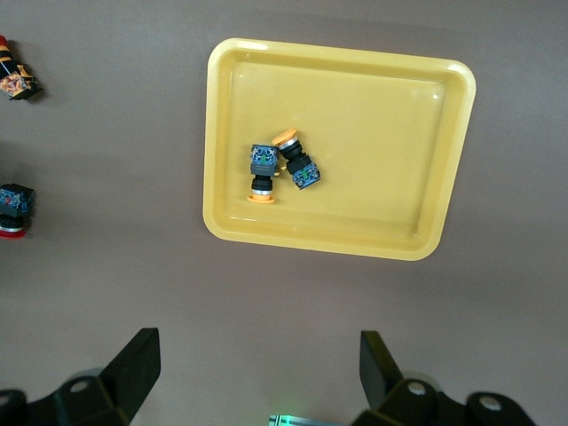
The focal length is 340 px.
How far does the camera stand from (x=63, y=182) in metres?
0.51

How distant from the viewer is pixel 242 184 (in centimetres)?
49.8

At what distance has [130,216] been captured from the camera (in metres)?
0.52

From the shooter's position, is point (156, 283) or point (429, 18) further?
point (156, 283)

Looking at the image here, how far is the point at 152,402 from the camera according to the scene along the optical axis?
2.050 feet

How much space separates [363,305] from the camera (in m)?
0.54

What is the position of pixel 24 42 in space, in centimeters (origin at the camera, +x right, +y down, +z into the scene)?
(-35.2, -23.2, 45.8)

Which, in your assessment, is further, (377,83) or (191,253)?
(191,253)

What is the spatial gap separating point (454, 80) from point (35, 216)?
0.64 meters

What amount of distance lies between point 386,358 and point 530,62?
18.83 inches

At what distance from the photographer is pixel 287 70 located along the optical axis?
45.1cm

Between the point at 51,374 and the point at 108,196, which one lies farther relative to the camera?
the point at 51,374

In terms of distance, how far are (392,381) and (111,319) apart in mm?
585

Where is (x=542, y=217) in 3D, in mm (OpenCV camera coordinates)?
(366, 5, 486)

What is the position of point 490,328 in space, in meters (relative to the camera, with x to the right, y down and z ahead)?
(0.324, 0.182, 0.541)

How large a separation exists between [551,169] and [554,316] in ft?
0.77

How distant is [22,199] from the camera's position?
1.645 feet

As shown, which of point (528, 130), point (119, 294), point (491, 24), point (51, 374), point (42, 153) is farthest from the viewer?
point (51, 374)

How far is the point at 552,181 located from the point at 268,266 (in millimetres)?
420

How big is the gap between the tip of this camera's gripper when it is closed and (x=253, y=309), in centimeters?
40.5

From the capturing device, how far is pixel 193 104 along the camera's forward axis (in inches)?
18.52

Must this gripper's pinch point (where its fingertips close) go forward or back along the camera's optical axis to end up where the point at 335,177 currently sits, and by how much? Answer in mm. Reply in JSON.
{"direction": "forward", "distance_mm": 324}

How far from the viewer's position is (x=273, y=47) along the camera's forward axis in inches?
16.59

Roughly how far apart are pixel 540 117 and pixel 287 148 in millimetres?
336

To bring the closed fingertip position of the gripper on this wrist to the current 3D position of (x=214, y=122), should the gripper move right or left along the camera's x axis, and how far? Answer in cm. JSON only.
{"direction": "left", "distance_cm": 8.3}

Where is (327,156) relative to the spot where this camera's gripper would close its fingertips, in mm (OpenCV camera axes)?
(69, -140, 316)

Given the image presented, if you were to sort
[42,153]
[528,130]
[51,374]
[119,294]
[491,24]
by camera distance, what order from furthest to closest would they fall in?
[51,374] → [119,294] → [42,153] → [528,130] → [491,24]
